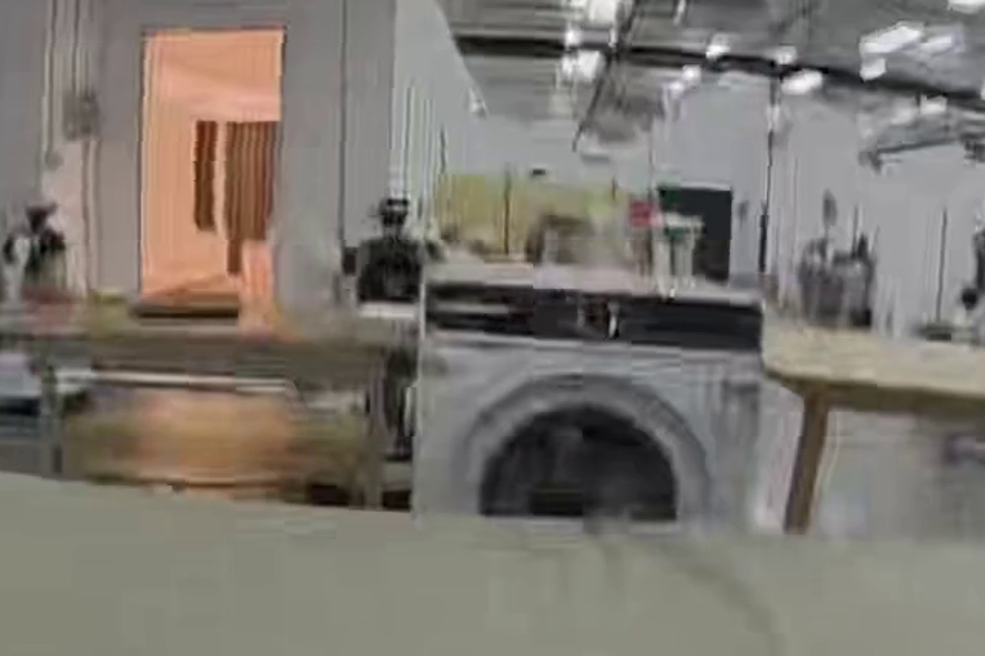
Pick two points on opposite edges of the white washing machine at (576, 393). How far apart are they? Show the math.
Actual size ≈ 57.7 cm
Edge pixels: (417, 386), (759, 402)
Size in pixels = √((759 - 417)² + (402 - 386)²) = 342 px
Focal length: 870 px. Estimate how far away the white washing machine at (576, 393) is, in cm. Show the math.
Depth = focal length × actual size / size in pixels = 870 × 57.7 / 342 = 146.8 cm
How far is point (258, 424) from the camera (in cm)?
209.6
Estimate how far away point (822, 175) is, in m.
6.900
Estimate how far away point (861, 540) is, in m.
1.010
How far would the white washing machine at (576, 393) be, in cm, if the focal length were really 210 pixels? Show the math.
Depth = focal length × actual size / size in pixels = 210 × 57.7 / 342 = 35.4 cm
